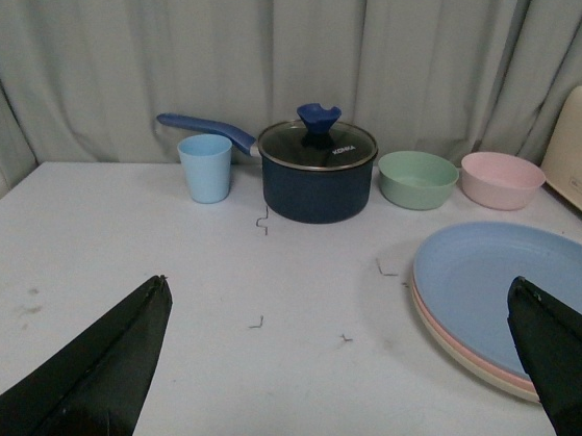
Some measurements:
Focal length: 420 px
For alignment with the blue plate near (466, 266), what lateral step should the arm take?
About 195 millimetres to the right, I think.
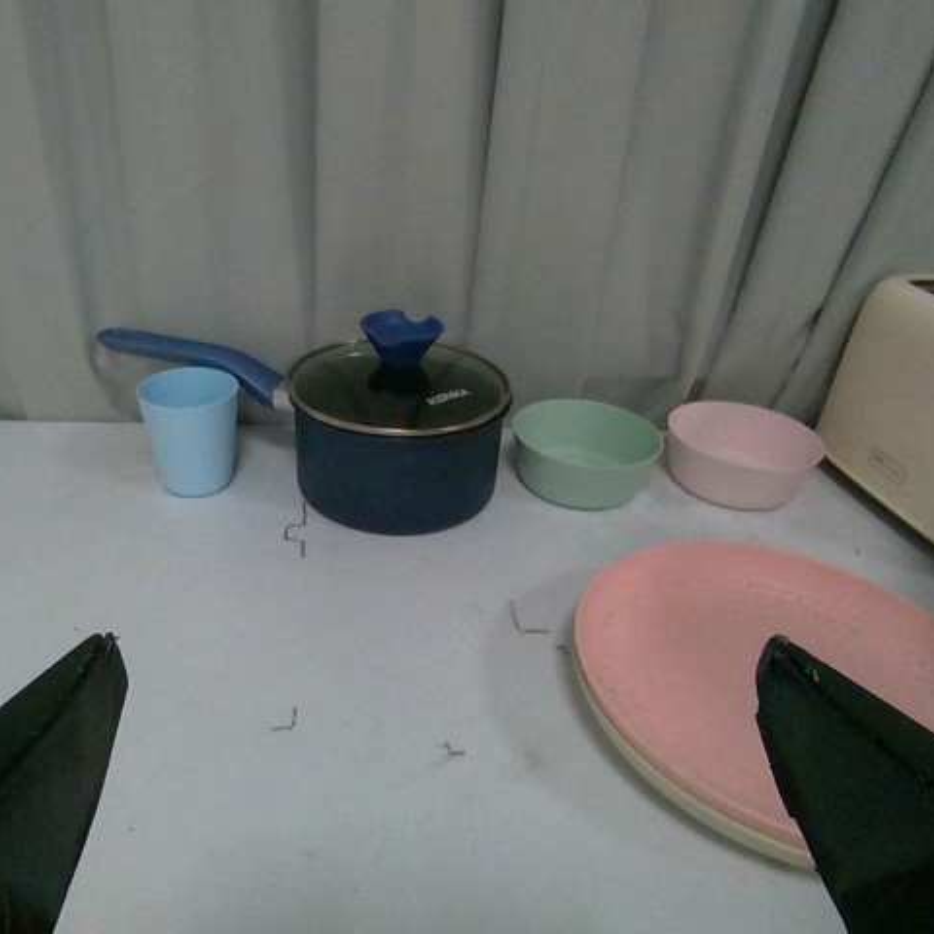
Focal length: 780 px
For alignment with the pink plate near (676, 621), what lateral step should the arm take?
About 192 millimetres to the right, I think.
